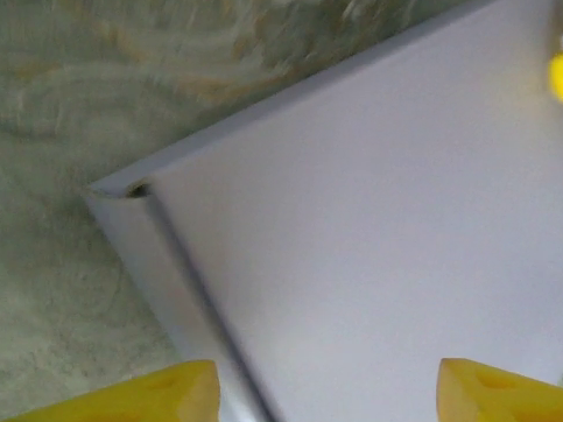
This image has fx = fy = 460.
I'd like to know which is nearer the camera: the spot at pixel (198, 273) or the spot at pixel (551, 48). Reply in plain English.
The spot at pixel (198, 273) is in front.

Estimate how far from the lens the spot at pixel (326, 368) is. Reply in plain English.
About 126 millimetres from the camera.

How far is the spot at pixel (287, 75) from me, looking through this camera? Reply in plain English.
Maybe 168 millimetres.

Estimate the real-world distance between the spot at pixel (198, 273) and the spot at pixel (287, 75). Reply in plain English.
Just about 92 millimetres.

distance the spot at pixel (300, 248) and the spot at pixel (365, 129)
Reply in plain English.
Straight line: 39 millimetres.

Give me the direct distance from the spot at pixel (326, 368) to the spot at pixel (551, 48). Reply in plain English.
The distance is about 159 millimetres.

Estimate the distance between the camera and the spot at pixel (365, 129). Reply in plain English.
About 128 millimetres.

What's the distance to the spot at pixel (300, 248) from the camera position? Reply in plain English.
I'd say 119 millimetres.

